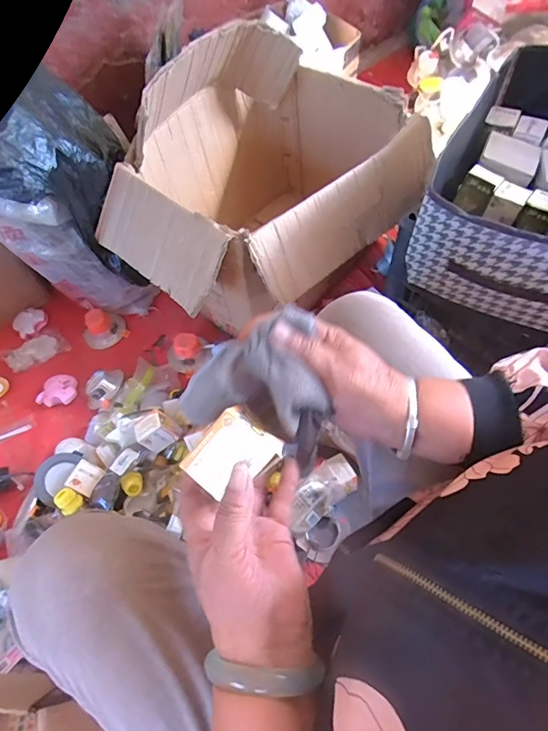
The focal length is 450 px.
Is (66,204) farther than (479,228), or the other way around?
(66,204)

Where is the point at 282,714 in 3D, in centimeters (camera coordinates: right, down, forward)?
(0.5, 19.9, 25.6)

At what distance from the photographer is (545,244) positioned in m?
0.544

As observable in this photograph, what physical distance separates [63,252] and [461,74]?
3.954 feet

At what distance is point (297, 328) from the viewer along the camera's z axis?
13.23 inches

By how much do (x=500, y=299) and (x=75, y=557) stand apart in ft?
2.057

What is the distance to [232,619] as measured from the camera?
272 mm

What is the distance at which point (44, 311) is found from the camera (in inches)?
42.13

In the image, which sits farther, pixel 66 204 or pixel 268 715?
pixel 66 204

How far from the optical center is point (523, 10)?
155.5 cm

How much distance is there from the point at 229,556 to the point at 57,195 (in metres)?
0.691

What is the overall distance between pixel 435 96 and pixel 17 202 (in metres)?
1.186

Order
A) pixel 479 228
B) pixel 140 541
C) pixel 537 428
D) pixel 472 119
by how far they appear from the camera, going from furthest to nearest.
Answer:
1. pixel 472 119
2. pixel 479 228
3. pixel 140 541
4. pixel 537 428

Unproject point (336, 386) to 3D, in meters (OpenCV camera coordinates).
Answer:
(0.046, 0.015, 0.327)

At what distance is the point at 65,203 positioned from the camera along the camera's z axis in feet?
2.488

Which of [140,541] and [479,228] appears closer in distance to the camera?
[140,541]

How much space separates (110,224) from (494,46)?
47.99 inches

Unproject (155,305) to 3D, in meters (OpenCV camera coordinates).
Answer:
(-0.293, -0.149, 1.110)

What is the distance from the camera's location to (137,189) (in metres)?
0.794

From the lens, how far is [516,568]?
198mm

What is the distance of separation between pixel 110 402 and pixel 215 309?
0.959ft

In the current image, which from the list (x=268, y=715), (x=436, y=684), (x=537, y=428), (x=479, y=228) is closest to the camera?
(x=436, y=684)

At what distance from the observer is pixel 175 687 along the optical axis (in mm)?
329
